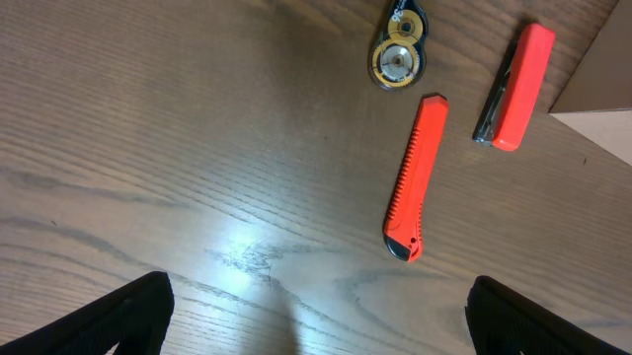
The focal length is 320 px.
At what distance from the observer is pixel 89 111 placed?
267 mm

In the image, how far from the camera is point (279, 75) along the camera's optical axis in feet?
0.89

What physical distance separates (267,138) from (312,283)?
141 mm

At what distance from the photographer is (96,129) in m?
0.27

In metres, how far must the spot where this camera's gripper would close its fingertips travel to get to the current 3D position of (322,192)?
0.20

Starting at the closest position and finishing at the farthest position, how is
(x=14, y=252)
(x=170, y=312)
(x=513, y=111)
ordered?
(x=170, y=312) → (x=513, y=111) → (x=14, y=252)

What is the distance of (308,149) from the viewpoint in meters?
0.28

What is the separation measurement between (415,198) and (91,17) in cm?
30.8

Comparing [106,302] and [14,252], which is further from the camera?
[14,252]

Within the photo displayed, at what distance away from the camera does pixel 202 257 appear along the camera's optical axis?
292 mm

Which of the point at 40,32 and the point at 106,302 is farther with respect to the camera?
the point at 40,32

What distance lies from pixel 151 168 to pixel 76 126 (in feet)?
0.23

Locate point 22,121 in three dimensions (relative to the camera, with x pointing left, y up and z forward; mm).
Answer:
(247, 47, 265)

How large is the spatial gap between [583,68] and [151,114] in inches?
14.85

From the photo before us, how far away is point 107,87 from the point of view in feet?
0.87

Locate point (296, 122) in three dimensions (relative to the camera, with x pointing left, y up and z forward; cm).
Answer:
(1.8, 4.8, 27.9)

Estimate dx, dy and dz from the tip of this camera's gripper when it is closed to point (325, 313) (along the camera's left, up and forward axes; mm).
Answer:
(-8, -96, 212)

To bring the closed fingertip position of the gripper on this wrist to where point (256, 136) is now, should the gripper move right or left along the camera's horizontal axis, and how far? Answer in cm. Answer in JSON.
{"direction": "left", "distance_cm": 5.2}

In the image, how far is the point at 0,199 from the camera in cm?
27.3

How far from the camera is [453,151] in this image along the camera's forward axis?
0.29 meters

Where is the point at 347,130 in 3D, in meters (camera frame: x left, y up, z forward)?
(-0.026, 0.042, 0.282)

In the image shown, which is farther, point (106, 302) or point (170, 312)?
point (170, 312)

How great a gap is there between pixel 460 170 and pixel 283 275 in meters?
0.19

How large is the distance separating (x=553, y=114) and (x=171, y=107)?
13.27 inches

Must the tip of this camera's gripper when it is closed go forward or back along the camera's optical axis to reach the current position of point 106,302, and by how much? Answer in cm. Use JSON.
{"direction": "back", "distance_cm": 2.4}

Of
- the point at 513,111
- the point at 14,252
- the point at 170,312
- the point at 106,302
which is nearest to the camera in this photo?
the point at 106,302

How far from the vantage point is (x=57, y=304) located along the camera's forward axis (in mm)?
290
